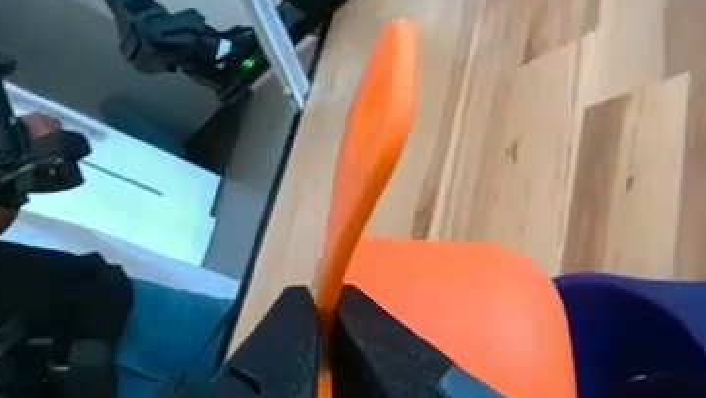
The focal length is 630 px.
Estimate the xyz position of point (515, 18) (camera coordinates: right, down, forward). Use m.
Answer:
(0.085, -0.096, 0.353)

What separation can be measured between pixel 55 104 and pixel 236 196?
1.152m

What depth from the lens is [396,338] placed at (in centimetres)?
8.5

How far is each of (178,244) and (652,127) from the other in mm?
3337

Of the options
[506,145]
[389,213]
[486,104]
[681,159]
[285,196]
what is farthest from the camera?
[285,196]

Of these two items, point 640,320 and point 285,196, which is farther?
point 285,196

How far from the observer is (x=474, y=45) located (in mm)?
376

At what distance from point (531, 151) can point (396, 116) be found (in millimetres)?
226

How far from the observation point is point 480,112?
34.5cm

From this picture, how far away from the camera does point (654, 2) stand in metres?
0.272

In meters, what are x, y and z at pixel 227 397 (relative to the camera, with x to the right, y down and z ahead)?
(-0.013, 0.021, 0.065)

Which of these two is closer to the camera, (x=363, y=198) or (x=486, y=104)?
(x=363, y=198)

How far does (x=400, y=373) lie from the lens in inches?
2.94

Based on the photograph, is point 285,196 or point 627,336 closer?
point 627,336

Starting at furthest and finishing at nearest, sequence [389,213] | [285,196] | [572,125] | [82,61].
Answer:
[82,61]
[285,196]
[389,213]
[572,125]

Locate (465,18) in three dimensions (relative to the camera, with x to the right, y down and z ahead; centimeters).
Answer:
(6.6, -11.0, 40.0)

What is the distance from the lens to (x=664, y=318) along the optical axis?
15.8 centimetres

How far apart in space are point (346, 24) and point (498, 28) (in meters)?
0.245

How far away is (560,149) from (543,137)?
1.4cm

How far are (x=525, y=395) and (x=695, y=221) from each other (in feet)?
0.414

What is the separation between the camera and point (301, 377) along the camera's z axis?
7.1cm

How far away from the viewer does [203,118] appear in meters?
3.642

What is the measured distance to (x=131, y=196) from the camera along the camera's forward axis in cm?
334.8
